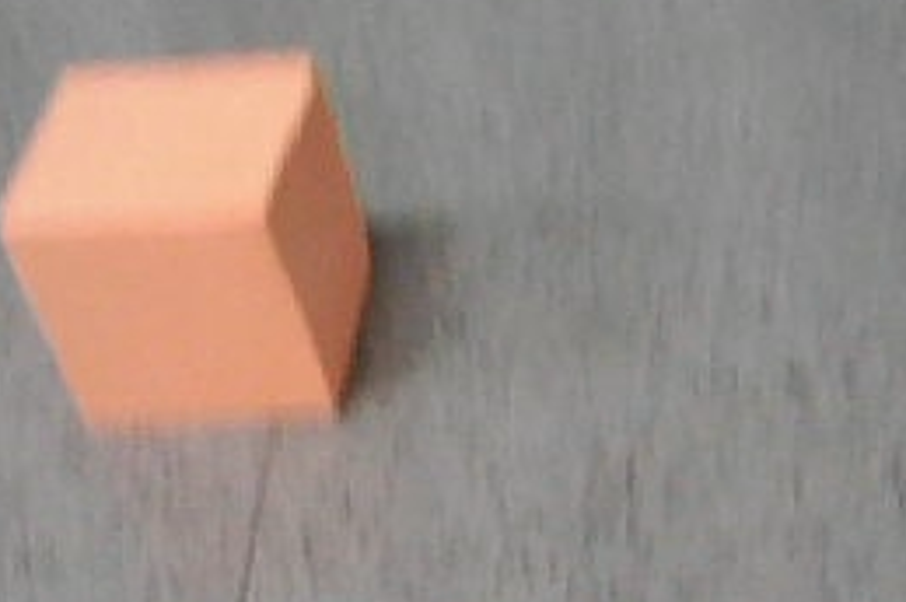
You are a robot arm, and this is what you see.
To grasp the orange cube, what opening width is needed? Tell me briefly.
Just about 86 millimeters.
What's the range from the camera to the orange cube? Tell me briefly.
That's 366 millimeters.
